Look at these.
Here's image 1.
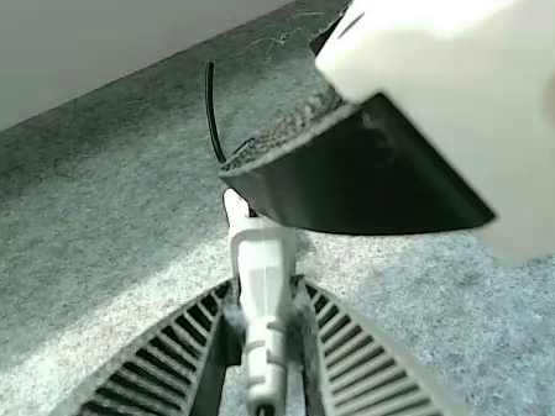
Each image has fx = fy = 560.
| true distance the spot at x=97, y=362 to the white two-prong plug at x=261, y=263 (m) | 0.16 |
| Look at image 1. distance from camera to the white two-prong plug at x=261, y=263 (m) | 0.13 |
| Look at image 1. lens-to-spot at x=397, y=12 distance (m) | 0.07 |
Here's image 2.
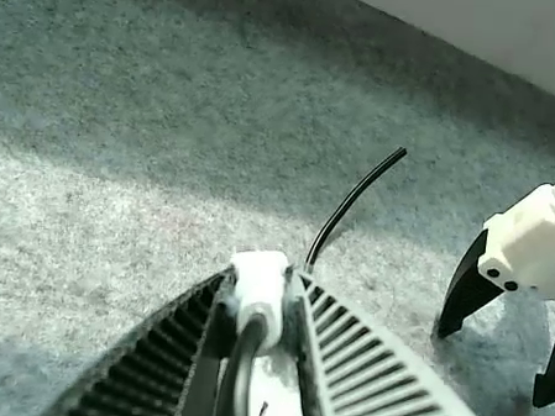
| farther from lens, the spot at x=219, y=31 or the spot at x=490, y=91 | spot at x=490, y=91 |
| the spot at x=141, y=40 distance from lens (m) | 0.30 |
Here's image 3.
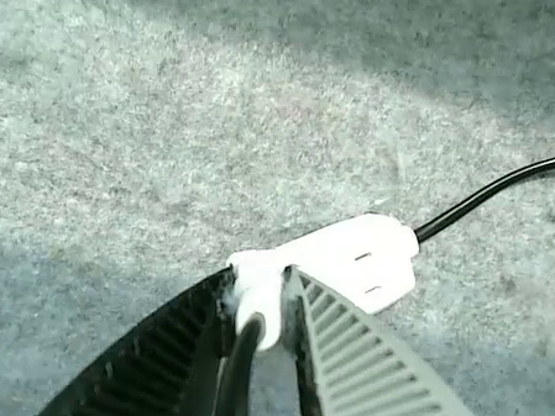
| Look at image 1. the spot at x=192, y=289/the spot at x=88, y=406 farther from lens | spot at x=192, y=289 |
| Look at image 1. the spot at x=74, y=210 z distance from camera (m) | 0.36 |
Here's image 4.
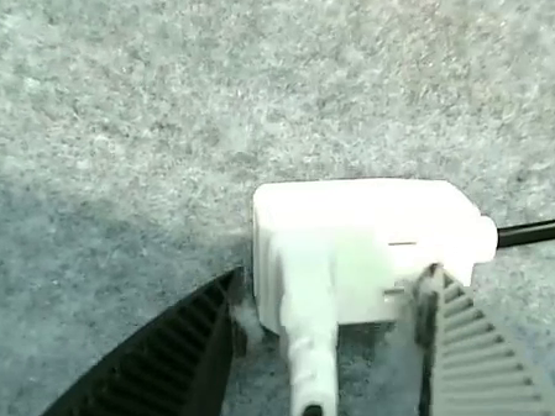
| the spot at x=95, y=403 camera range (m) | 0.09 |
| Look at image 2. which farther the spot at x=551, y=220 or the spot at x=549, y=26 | spot at x=549, y=26 |
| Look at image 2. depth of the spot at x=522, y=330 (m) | 0.35 |
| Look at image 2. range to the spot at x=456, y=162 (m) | 0.41 |
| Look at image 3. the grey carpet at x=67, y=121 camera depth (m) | 0.17 |
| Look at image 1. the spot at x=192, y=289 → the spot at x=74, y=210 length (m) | 0.12 |
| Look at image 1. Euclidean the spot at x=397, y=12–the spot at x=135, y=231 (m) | 0.28 |
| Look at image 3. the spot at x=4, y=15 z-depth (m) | 0.16 |
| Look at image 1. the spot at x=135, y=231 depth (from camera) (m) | 0.33 |
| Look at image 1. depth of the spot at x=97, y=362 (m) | 0.26 |
